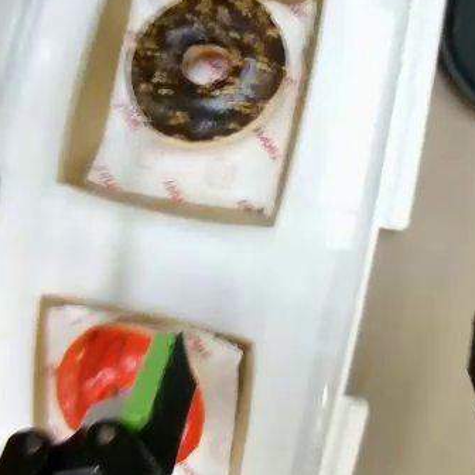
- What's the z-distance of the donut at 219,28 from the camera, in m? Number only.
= 0.281
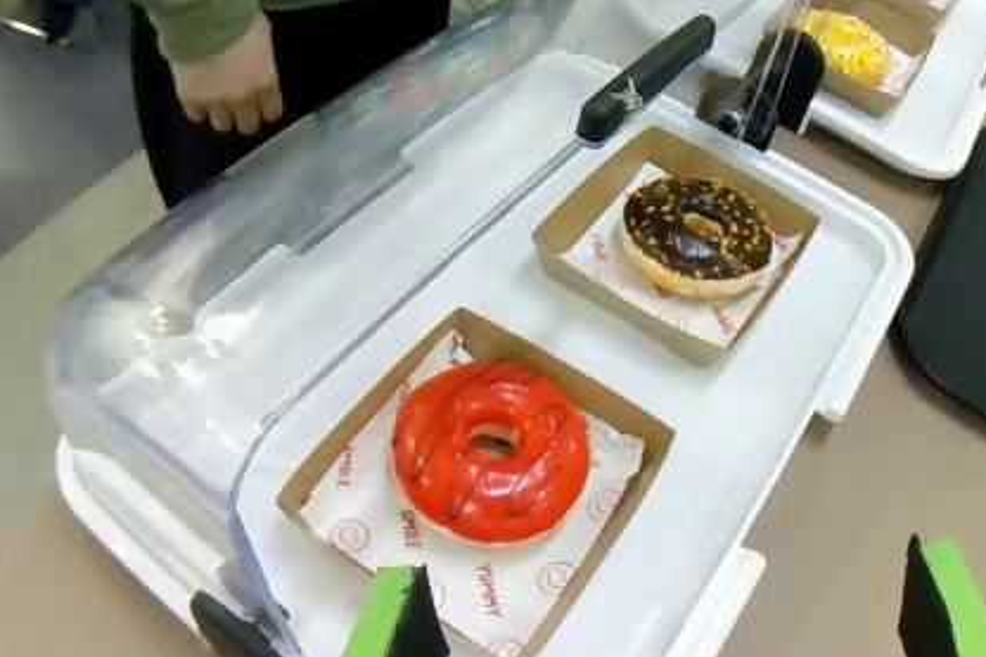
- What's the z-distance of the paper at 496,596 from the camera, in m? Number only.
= 0.376
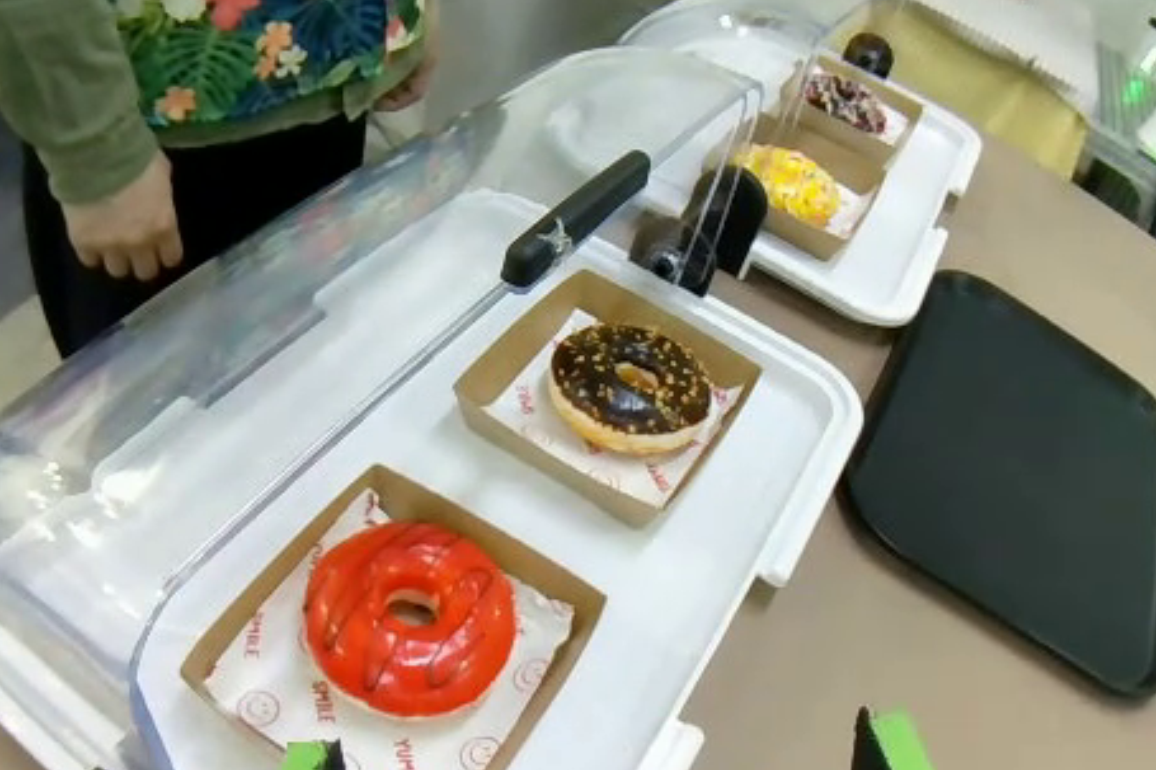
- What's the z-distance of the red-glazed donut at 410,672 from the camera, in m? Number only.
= 0.373
